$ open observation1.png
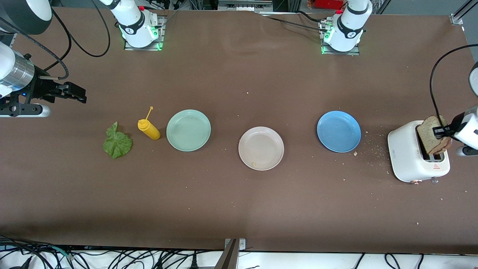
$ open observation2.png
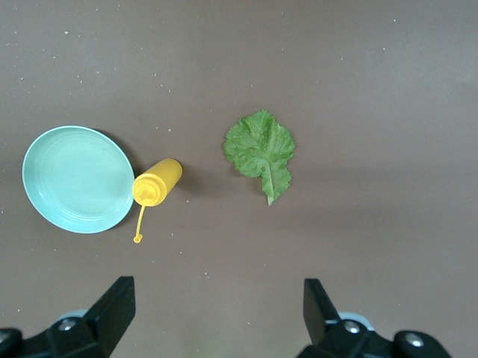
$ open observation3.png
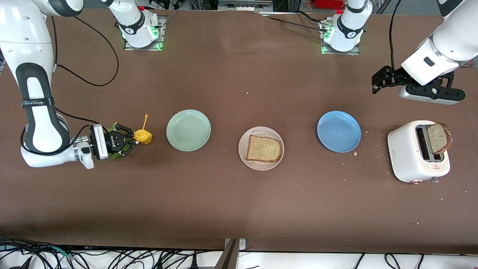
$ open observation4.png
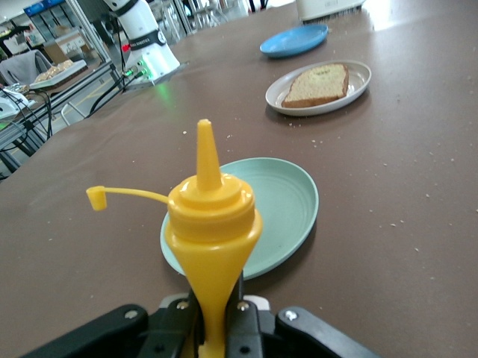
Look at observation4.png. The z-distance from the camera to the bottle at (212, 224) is 10.8 centimeters.
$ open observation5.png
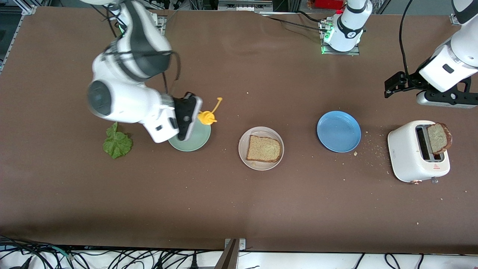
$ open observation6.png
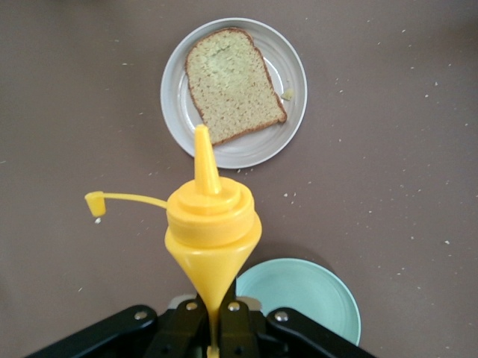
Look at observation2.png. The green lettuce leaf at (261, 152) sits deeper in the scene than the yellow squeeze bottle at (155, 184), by 13.2 centimeters.
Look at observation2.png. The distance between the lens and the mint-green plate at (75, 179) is 53.0 centimeters.
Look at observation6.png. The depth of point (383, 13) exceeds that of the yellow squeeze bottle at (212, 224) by 26.6 centimeters.
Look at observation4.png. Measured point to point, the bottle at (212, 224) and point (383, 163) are 32.8 centimeters apart.
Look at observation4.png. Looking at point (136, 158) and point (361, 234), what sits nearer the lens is point (361, 234).
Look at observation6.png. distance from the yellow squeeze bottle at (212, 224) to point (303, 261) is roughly 31.4 centimeters
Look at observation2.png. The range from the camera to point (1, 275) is 58.2 centimeters.
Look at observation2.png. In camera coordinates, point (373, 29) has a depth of 47.9 centimeters.
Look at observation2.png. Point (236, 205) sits 55.3 centimeters from the camera.
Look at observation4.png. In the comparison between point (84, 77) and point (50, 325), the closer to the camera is point (50, 325).
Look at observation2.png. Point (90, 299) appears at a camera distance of 60.0 centimeters.
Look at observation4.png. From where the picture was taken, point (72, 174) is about 64.5 centimeters away.
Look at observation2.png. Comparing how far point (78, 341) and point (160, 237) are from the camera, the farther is point (160, 237).
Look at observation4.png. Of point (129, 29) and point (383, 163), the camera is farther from point (129, 29).
